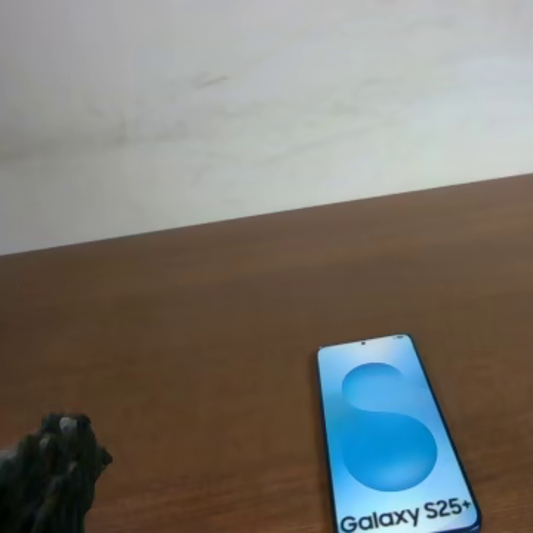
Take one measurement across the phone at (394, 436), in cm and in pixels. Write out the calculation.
Actual size ≈ 7.5 cm
Opposite edges: (325, 445), (447, 431)
Size in pixels = √((447 − 325)² + (445 − 431)²) = 123 px
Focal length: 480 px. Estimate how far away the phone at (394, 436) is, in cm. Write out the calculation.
Depth = focal length × actual size / size in pixels = 480 × 7.5 / 123 = 29.3 cm
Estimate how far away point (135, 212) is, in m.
0.617
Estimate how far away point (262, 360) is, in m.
0.383
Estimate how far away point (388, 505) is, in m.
0.259
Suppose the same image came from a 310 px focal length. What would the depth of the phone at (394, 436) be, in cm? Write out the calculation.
Depth = focal length × actual size / size in pixels = 310 × 7.5 / 123 = 18.9 cm
